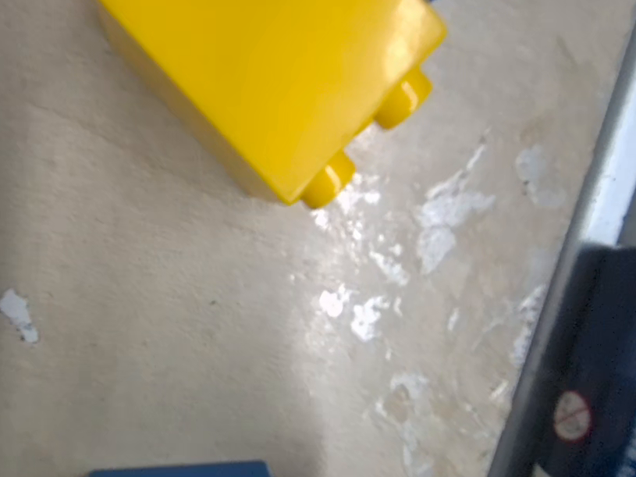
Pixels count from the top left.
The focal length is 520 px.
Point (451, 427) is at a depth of 123 mm.
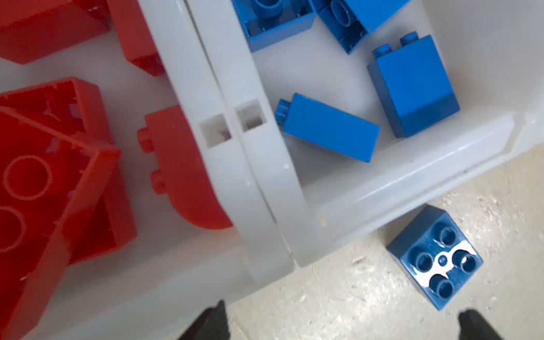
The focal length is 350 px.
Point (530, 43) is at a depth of 112 mm.
